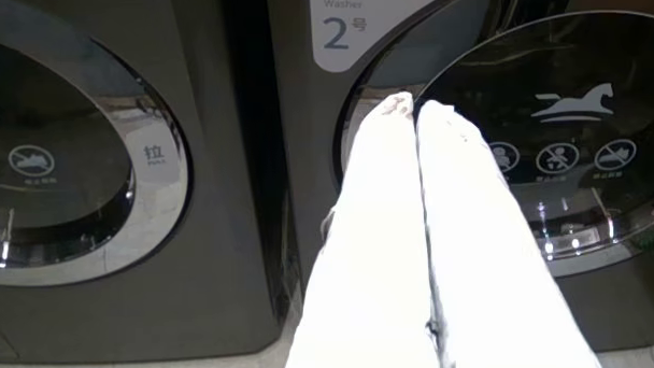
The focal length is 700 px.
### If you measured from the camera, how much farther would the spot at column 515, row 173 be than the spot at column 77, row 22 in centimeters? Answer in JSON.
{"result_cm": 18.2}

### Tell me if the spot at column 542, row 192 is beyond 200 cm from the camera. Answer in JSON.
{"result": false}

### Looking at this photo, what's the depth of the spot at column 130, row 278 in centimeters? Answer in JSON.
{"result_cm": 108.6}

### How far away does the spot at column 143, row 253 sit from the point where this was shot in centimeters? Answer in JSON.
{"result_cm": 103.2}

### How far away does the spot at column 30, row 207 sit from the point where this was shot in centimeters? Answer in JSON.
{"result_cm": 96.6}

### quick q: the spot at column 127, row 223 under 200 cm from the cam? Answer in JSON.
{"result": true}

